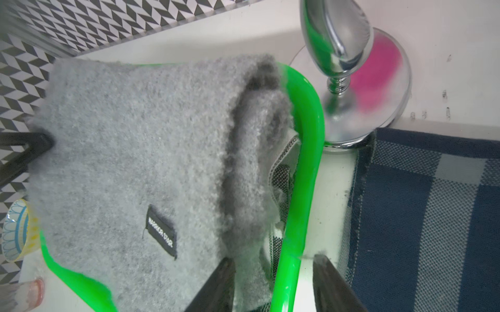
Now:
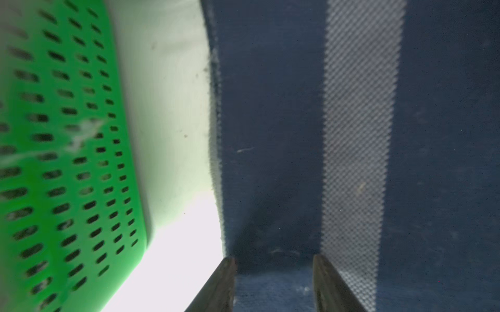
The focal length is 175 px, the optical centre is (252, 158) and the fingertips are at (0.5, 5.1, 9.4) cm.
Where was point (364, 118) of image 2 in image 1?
[446, 256]
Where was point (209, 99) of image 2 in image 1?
[344, 208]
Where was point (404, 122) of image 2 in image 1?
[472, 268]
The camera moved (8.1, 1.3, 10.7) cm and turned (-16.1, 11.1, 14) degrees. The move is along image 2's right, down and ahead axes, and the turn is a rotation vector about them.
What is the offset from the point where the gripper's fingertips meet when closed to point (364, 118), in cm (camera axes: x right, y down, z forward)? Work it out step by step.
Same point in image 1: (446, 256)
Lens distortion: small, but non-square pixels can throw off triangulation
Estimated depth ≈ 9.0 cm
Right of the camera ≈ 5.8 cm
Down from the camera ≈ -1.9 cm
Offset = (right, down, depth) - fingertips = (5.8, -1.9, 9.0) - (0.5, 5.1, 9.4) = (5.3, -7.0, -0.4) cm
Between the fingers? no
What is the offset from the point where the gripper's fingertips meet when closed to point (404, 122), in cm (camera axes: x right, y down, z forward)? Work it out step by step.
Same point in image 1: (472, 268)
Lens distortion: small, but non-square pixels can throw off triangulation
Estimated depth ≈ 8.7 cm
Right of the camera = (x - centre x) * depth / focal length = (404 - 252) * 8.7 / 175 = 7.6 cm
Down from the camera = (y - centre y) * depth / focal length = (122 - 158) * 8.7 / 175 = -1.8 cm
Offset = (right, down, depth) - fingertips = (7.6, -1.8, 8.7) - (0.5, 5.1, 9.4) = (7.1, -6.9, -0.7) cm
Between the fingers? no
